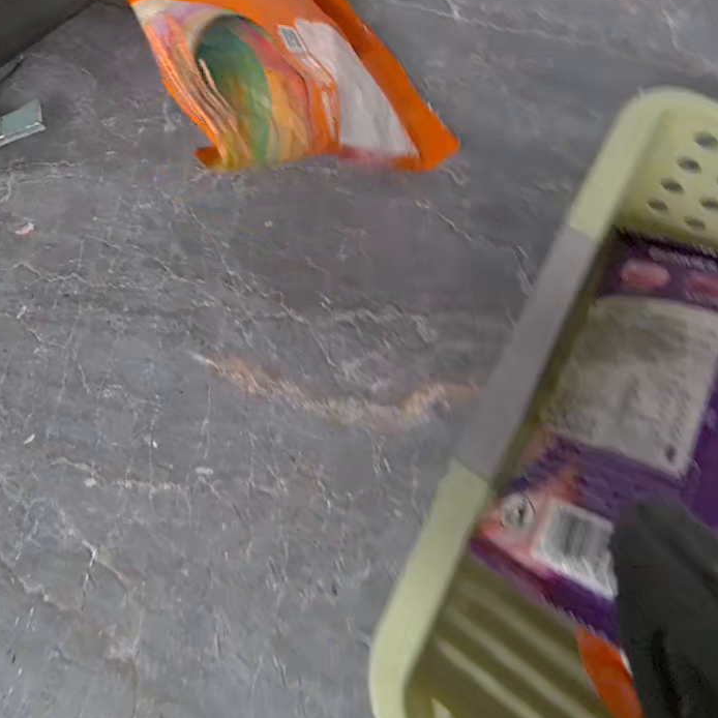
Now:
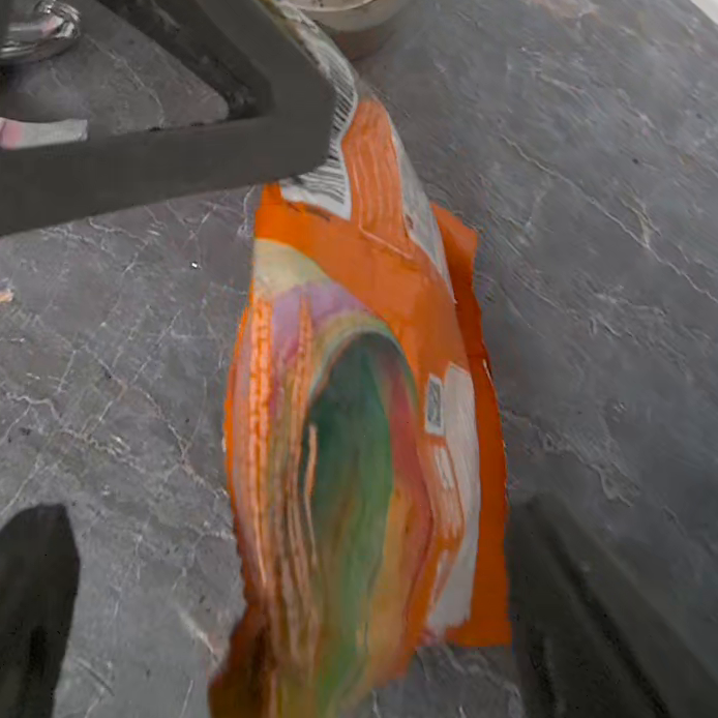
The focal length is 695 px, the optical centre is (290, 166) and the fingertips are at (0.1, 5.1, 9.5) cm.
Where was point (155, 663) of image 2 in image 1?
[185, 385]
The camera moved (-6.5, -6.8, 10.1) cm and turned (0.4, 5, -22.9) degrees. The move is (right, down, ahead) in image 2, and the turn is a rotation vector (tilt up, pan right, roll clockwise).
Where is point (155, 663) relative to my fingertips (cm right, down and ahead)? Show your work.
Match in image 1: (185, 385)
Lens distortion: small
With the camera's turn undone = (185, 385) rotated by (-0.4, -5, 22.9) degrees = (43, 323)
Disparity in y = 323 − 663 = -340 px
Pixels from centre = 323 − 166 = 157 px
Depth = (focal length × move down − pixels from centre × move ahead) ÷ disparity = (695 × (-6.8) − 157 × 10.1) ÷ (-340) = (-4726 − 1585.7) ÷ (-340) = -6311.7 ÷ (-340) = 18.6 cm
Right of the camera ≈ -3.6 cm
Down from the camera ≈ 12.4 cm
From the fingertips = (right, down, depth) − fingertips = (-3.6, 12.4, 18.6) − (0.1, 5.1, 9.5) = (-3.7, 7.3, 9.1) cm
Would the fingertips close on that exact spot? no
